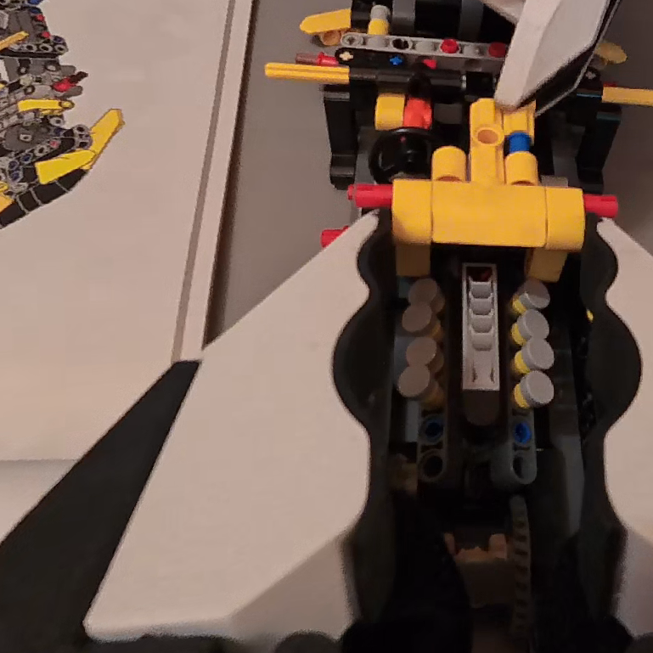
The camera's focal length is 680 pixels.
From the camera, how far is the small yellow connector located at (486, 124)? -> About 14.8 centimeters from the camera.
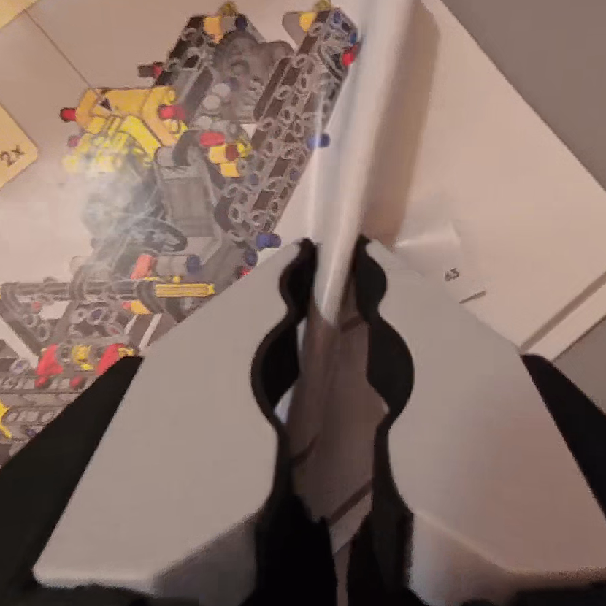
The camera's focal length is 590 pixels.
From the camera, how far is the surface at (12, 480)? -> About 7.7 centimeters from the camera.
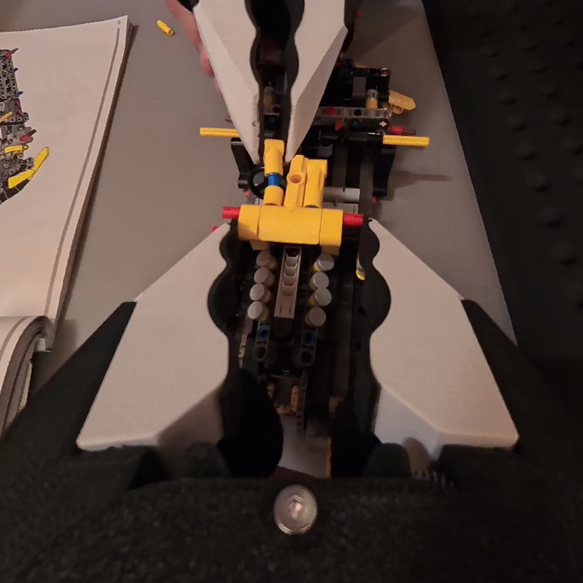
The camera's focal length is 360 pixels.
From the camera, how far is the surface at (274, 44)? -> About 19.2 centimeters from the camera.
